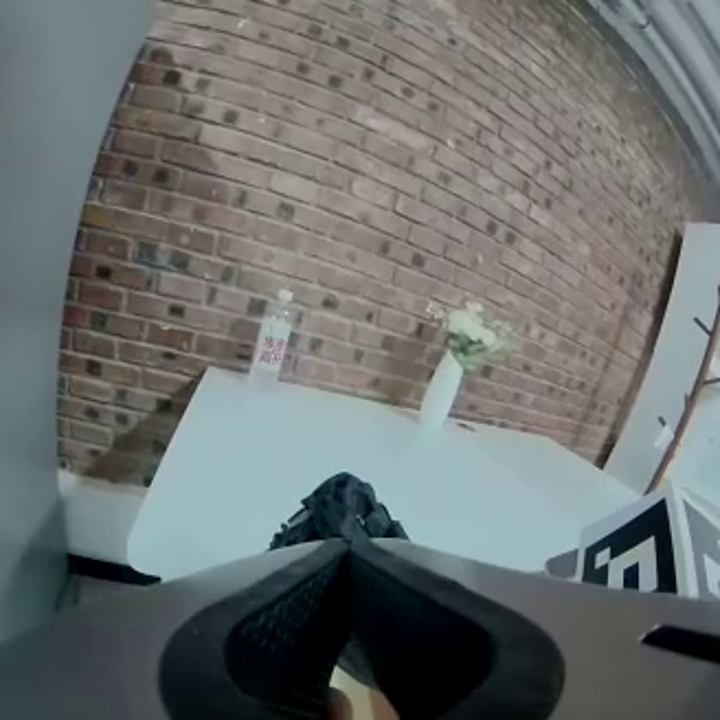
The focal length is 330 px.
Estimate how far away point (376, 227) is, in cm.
76.8
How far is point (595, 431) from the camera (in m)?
1.295
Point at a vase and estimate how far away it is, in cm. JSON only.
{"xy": [448, 376], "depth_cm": 77.7}
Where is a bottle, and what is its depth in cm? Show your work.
Pixel: (273, 345)
Endpoints: (262, 384), (285, 290)
Size in the image = sqrt((285 - 262)**2 + (384 - 290)**2) = 97 px
True size ~ 20.4 cm
Depth = focal length * true size / size in the image = 330 * 20.4 / 97 = 69.4 cm
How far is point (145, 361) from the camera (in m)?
0.714
